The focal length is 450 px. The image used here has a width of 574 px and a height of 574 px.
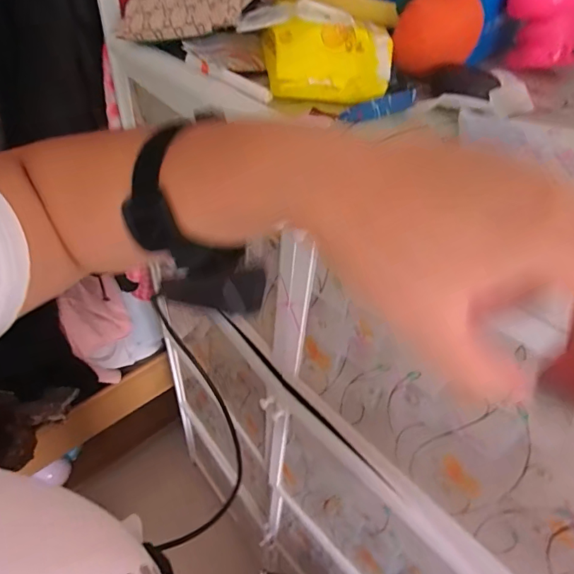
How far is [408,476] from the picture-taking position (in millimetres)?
445

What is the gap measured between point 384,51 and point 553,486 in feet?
1.186

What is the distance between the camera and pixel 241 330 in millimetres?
558

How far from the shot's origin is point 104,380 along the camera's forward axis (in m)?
1.030

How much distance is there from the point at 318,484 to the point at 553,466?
0.346m

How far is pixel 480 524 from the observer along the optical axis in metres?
0.400

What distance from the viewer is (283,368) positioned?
51.8 cm

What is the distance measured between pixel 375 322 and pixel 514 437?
0.121m

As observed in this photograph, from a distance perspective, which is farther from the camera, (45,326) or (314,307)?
(45,326)

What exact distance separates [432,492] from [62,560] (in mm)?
339

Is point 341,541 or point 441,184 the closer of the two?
point 441,184

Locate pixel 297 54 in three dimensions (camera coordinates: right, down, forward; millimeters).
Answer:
(7, -202, 388)

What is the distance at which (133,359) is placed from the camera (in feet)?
3.541

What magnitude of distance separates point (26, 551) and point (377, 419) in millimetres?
324

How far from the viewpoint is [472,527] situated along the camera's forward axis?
16.16 inches

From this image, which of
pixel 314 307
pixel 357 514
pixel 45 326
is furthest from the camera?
pixel 45 326

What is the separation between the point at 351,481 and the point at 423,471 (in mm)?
128

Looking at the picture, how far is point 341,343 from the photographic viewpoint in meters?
0.422

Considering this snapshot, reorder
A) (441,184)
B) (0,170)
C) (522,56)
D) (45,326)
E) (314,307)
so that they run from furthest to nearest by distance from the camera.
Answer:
(45,326) → (522,56) → (314,307) → (0,170) → (441,184)

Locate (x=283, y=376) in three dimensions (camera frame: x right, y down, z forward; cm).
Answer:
(-0.8, 10.3, 52.9)

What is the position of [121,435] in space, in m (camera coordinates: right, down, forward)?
(-0.492, 0.436, 1.306)

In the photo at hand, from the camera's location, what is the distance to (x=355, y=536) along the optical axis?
0.579 m
